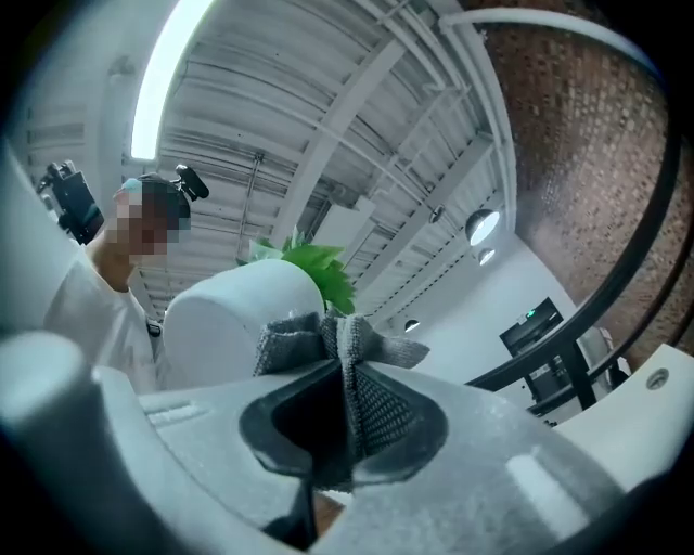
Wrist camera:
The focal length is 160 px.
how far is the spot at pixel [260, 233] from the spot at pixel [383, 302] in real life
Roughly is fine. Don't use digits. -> four hundred two centimetres
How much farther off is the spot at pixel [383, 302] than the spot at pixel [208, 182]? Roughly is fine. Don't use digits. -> three hundred eighty-three centimetres
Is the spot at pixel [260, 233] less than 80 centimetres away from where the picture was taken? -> no
